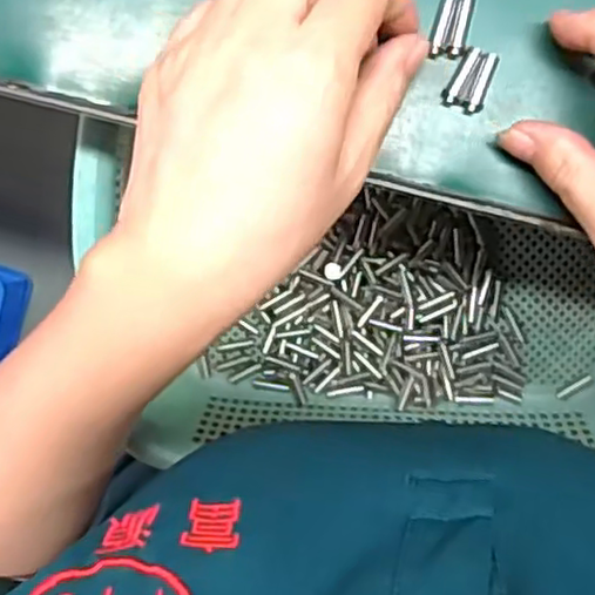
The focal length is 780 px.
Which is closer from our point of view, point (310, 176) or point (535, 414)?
point (310, 176)

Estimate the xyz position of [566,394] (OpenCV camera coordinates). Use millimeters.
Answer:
(150, 54, 431)

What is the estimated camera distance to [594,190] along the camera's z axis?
25.8 cm

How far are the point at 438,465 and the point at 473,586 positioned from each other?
0.147 feet

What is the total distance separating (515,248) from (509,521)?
8.60 inches

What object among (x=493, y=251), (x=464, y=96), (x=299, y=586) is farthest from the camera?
(x=493, y=251)

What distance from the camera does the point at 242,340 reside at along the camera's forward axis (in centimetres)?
44.8

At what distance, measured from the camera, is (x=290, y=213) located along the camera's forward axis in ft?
0.778

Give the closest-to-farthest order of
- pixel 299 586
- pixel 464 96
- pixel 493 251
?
pixel 299 586 → pixel 464 96 → pixel 493 251

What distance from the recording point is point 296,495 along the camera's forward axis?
23.8 cm

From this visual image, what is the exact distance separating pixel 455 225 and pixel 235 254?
0.212 m

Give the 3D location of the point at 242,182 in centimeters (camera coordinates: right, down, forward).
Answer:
(-1.6, -3.4, 23.2)

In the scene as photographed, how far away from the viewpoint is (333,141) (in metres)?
0.238

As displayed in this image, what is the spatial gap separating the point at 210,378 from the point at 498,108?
0.769 feet

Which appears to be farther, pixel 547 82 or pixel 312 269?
pixel 312 269

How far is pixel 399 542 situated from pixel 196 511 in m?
0.062

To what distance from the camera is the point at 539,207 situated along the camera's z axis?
289mm

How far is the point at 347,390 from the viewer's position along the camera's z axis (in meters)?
0.442

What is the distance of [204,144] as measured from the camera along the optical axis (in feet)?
0.762

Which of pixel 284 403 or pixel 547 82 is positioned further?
pixel 284 403

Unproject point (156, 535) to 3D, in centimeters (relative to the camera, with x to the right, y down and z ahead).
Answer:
(-4.2, 7.1, 22.9)

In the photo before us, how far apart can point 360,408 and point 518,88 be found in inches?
8.26

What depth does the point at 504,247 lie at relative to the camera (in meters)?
0.420
